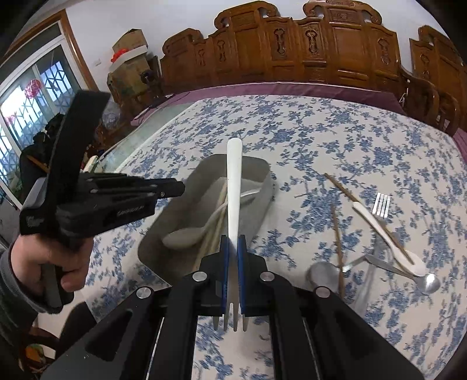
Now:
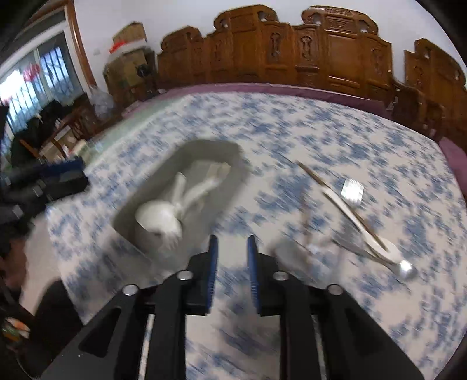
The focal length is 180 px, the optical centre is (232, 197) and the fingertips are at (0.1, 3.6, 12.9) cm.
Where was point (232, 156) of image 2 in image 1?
[258, 172]
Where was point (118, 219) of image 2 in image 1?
[143, 243]
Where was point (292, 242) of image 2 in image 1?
[325, 263]
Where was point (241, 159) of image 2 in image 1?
[267, 174]
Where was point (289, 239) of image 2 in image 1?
[323, 260]
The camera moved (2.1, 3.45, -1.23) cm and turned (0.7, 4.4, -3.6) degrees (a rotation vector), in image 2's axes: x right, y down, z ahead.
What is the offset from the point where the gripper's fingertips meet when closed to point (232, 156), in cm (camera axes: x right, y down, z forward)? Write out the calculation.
Match in image 1: (258, 172)
Lens distortion: small
With the camera's turn undone = (258, 172) rotated by (-0.7, -4.4, 3.6) degrees = (245, 176)
Shift in y = 176 - 156 = 20 px
Pixels from centre = 176 - 197 = -21 px
Depth = (focal length * move down - pixels from centre * move ahead) / shift = (180 * 3.45 - (-21) * (-1.23)) / 20 = (621 - 25.83) / 20 = 595.17 / 20 = 29.8 cm
Right of the camera ~ 0.1 cm
Down from the camera ~ -6.9 cm
Offset = (right, down, depth) - fingertips = (0.1, -6.9, 29.8) - (0.1, 3.6, 12.9) = (0.0, -10.5, 16.9) cm
Between the fingers? no
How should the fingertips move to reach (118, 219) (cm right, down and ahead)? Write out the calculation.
Match in image 1: (143, 243)
Lens distortion: too large to triangulate
Depth ~ 22.1 cm
Right of the camera ~ -16.4 cm
Down from the camera ~ 3.1 cm
Offset = (right, down, depth) - fingertips = (-16.4, 3.1, 22.1) - (0.1, 3.6, 12.9) = (-16.5, -0.5, 9.2) cm
Between the fingers? no
